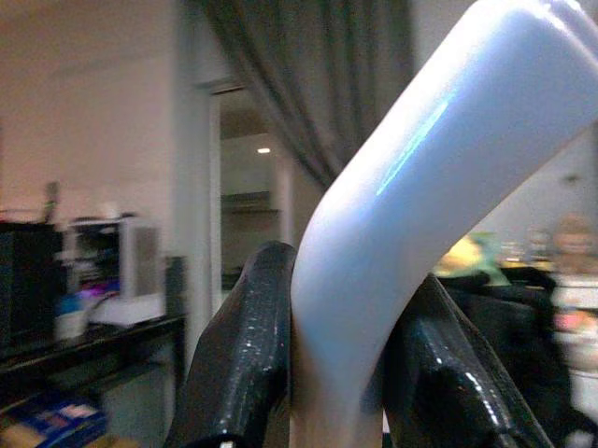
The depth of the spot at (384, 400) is 7.0 cm.
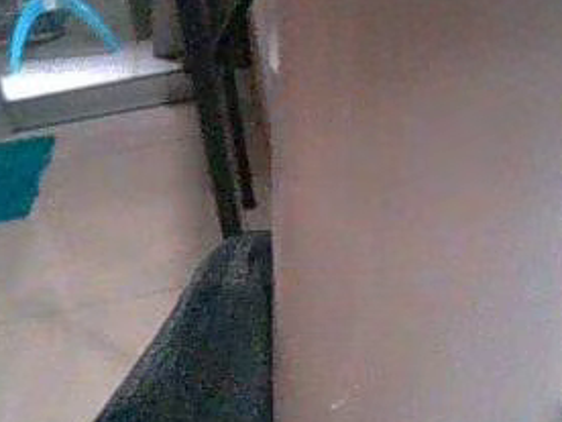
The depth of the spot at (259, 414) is 6.1 cm.
